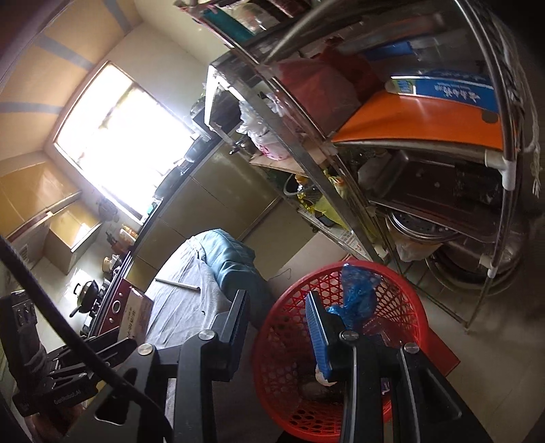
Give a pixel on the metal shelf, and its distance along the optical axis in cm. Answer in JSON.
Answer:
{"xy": [342, 214], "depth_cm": 49.2}

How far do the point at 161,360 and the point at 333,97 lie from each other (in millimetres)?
521

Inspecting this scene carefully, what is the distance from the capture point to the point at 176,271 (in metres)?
0.65

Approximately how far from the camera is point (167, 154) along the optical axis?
187.6cm

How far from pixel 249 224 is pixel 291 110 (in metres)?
1.47

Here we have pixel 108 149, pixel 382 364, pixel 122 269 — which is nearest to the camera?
pixel 382 364

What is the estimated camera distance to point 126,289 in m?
1.18

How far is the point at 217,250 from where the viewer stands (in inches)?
19.27

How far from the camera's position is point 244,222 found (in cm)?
174.2

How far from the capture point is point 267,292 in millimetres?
395

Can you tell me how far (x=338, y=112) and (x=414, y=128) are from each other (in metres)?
0.24

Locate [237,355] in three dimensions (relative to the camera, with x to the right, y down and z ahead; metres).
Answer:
(-0.016, 0.049, 0.079)

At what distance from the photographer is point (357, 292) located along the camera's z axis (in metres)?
0.27

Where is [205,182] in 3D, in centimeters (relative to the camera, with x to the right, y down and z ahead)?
(-54.5, -44.5, 152.0)

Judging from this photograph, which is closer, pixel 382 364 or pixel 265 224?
pixel 382 364

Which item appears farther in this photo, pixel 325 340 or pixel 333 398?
pixel 333 398

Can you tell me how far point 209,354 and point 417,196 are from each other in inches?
17.43

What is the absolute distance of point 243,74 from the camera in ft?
0.94

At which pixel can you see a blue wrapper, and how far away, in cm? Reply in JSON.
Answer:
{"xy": [358, 296], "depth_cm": 26.6}
